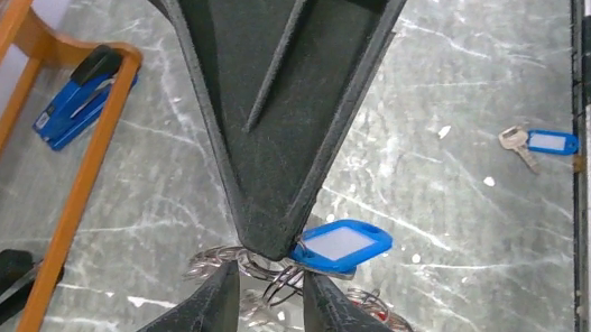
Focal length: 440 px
Operator: Making a collage where they overlap and the real depth order is kept, which of the blue tag @ x=336, y=246 or the blue-tagged key @ x=561, y=144 goes behind?
Robot: the blue-tagged key
Operator: Held up as a printed transparency and seen from its reverse side, which side of the blue tag @ x=336, y=246 would the blue-tagged key @ x=561, y=144 be on, right or left?
Robot: left
Operator: In a camera coordinate system whose z axis points into the scene, would the blue-tagged key @ x=561, y=144 sit at a higher z than the blue tag @ x=336, y=246?
Robot: yes
Operator: Interpolating halfway from the blue-tagged key @ x=561, y=144 toward the blue tag @ x=336, y=246, is the new point to the left or right of where you started?
Robot: left
